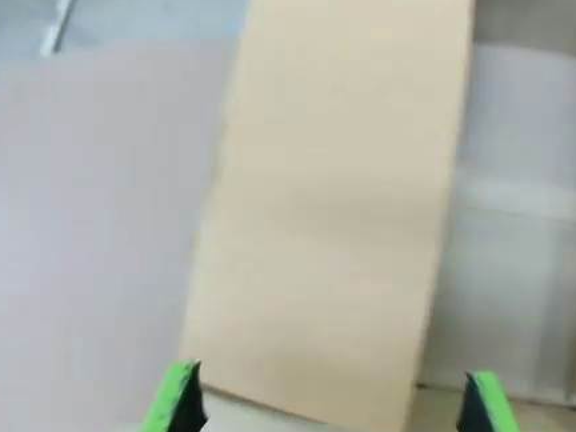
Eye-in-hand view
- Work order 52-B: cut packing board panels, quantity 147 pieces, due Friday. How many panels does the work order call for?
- 147 pieces
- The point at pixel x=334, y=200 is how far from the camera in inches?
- 8.1 inches
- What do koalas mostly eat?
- Koalas mostly eat eucalyptus leaves.
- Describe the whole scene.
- A flat tan sheet or panel runs from the top of the view down to the bottom, with a plain light grey surface to its left and pale grey surfaces to its right. Two gripper fingertips with bright green parts show at the bottom edge. The picture is quite blurry.
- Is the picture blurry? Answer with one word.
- Yes
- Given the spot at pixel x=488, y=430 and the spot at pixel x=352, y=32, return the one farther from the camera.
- The spot at pixel x=352, y=32
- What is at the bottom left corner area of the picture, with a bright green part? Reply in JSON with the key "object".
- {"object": "gripper finger"}
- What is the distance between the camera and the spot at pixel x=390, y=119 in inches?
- 7.9 inches
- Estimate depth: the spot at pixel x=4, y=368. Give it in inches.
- 16.3 inches
